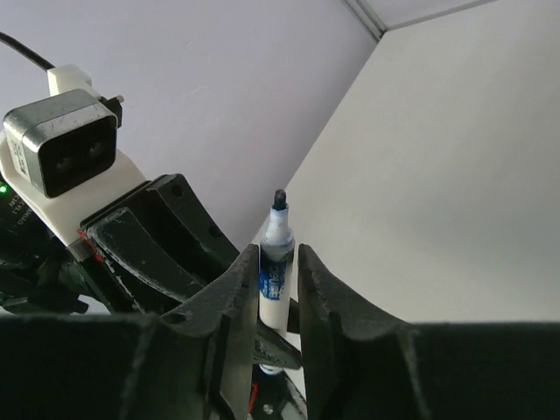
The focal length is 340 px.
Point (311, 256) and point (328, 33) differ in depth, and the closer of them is point (311, 256).
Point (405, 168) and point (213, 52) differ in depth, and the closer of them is point (405, 168).
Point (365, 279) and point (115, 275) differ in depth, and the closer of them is point (115, 275).
